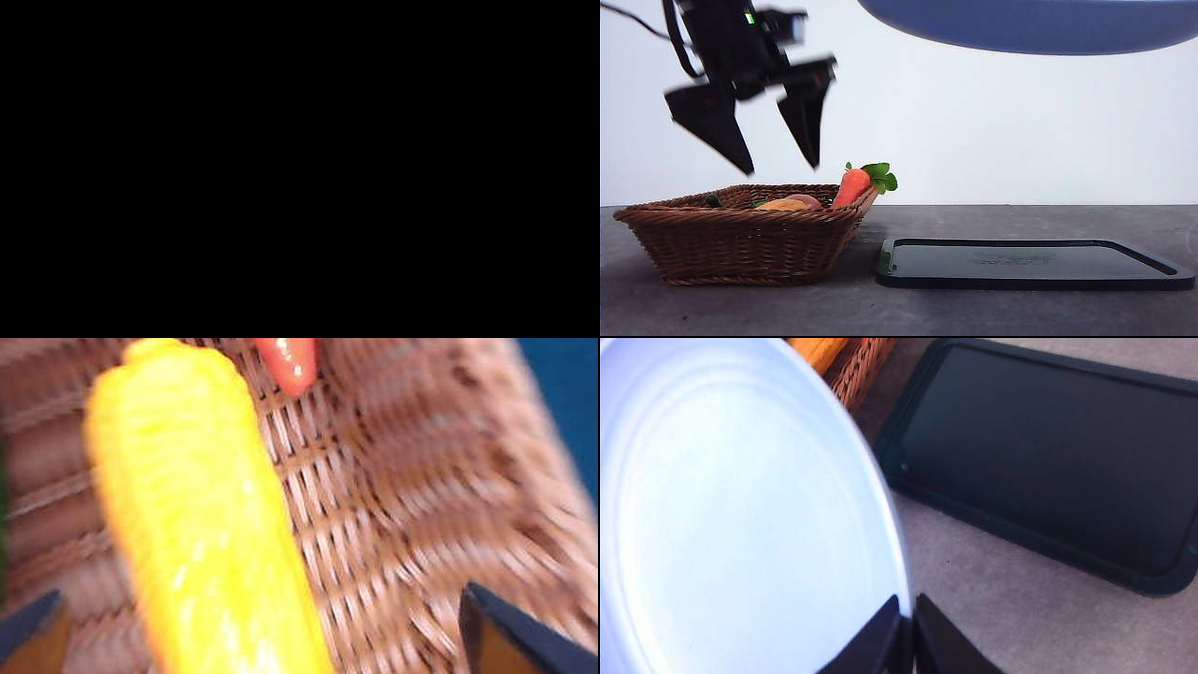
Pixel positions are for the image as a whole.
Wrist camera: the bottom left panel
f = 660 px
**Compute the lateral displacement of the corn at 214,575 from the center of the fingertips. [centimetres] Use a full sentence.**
The left/right gap between the gripper fingers and the corn at 214,575 measures 1.4 cm left.

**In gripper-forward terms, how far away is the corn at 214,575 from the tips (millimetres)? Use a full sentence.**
To be level with the corn at 214,575, the gripper must still advance 37 mm.

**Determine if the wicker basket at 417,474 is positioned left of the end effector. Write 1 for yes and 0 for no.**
0

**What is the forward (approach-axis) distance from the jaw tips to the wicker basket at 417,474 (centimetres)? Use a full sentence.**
Moving straight along its axis, the tool tip reaches the level of the wicker basket at 417,474 after 7.9 cm.

